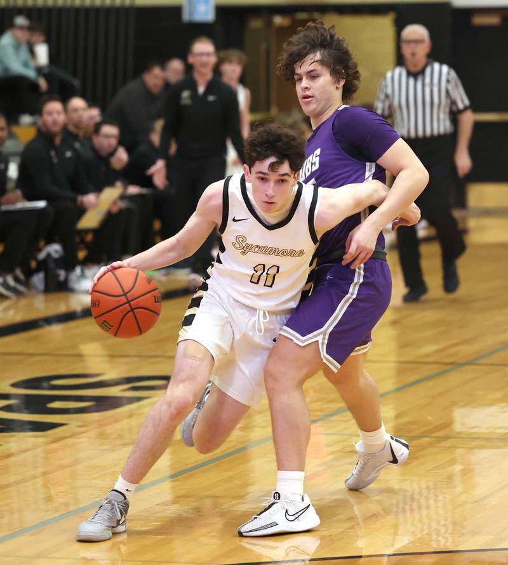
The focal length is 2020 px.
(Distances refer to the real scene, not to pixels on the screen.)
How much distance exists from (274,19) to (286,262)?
26.5 m

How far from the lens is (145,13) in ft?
95.8

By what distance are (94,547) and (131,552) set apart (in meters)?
0.16

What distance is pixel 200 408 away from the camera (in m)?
7.20

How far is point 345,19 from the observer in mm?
33248

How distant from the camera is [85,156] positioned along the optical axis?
59.4 ft

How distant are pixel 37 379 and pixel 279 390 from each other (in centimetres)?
457

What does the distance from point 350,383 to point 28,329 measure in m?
6.93

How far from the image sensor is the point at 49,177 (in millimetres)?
16852

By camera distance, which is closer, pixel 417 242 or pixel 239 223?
pixel 239 223

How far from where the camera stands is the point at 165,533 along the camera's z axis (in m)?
6.56

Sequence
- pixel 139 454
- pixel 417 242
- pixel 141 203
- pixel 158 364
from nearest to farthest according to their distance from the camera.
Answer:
1. pixel 139 454
2. pixel 158 364
3. pixel 417 242
4. pixel 141 203

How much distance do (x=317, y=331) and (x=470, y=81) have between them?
23021 mm

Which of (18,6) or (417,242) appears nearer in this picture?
(417,242)

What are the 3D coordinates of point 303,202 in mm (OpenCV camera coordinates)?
(162, -265, 6664)

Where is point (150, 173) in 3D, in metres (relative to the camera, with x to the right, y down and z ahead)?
(-0.91, -0.95, 17.68)

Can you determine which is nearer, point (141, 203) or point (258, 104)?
point (141, 203)

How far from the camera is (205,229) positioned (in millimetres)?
6825

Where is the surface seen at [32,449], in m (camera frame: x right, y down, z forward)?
(-0.93, 0.70, 8.47)

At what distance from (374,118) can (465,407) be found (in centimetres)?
304

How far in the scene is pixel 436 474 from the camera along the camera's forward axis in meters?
7.71

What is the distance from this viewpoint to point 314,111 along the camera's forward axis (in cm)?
714

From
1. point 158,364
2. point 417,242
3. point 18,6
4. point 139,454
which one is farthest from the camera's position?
point 18,6
